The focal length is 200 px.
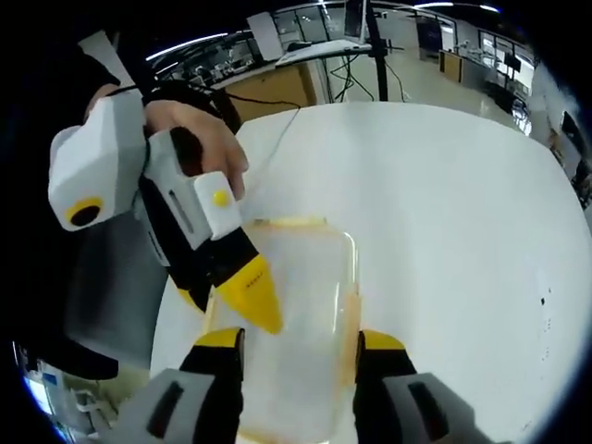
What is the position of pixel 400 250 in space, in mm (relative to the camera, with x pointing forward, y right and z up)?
(196, 116, -14)

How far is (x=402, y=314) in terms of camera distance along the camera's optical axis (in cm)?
16.3

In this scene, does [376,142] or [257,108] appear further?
[257,108]

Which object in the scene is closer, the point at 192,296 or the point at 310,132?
the point at 192,296

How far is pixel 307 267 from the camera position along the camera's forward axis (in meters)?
0.216

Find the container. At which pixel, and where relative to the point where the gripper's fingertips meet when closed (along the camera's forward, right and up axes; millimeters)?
(305, 296), offset (73, -2, -7)

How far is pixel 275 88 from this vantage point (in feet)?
4.614

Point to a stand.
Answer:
(379, 65)

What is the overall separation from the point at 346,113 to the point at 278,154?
198 mm

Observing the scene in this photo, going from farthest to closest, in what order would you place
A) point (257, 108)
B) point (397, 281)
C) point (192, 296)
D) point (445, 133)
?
point (257, 108) > point (445, 133) > point (397, 281) > point (192, 296)

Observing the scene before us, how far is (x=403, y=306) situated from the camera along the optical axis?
0.166 m

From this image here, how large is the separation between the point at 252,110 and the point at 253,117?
9.5cm

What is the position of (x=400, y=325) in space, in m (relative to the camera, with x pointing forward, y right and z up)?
(0.158, 0.101, -0.086)

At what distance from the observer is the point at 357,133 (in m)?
0.319

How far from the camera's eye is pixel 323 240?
229mm

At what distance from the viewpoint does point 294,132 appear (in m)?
0.371

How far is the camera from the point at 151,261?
0.895 ft

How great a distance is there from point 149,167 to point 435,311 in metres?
0.260

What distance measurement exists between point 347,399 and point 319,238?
18.3 centimetres
